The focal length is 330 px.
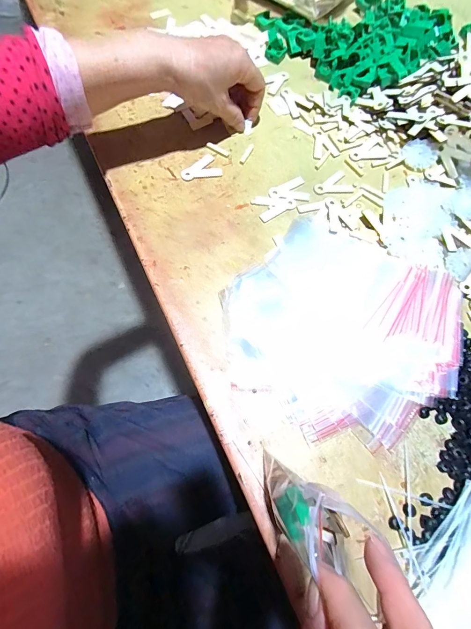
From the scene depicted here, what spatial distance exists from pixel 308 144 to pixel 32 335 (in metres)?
0.981

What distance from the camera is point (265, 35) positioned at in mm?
464

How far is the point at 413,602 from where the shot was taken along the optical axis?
152 mm

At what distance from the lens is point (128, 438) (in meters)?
0.378

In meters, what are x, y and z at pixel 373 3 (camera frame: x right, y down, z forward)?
(0.201, -0.451, 0.483)

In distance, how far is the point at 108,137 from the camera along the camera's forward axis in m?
0.393

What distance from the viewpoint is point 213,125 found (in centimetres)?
40.5

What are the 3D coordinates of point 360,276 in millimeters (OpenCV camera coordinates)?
(127, -39, 338)

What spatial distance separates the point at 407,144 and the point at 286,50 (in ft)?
0.697

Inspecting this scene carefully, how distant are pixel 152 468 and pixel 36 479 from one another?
14.8 centimetres

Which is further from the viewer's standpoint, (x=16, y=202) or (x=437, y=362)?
(x=16, y=202)

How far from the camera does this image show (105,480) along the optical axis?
0.354 m

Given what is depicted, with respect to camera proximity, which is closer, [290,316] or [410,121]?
[290,316]

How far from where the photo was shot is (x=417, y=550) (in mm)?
262

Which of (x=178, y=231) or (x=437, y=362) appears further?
(x=178, y=231)

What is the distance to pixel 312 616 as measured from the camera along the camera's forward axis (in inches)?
6.40

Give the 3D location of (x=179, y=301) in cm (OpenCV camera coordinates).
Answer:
(-5.5, -1.3, 32.8)

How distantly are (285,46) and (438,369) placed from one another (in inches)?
18.06

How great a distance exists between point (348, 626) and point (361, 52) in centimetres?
56.1

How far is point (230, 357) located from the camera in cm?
31.1

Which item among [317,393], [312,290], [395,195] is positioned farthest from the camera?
[395,195]

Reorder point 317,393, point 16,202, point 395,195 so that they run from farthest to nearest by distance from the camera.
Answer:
point 16,202, point 395,195, point 317,393

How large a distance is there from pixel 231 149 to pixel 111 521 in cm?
43.3
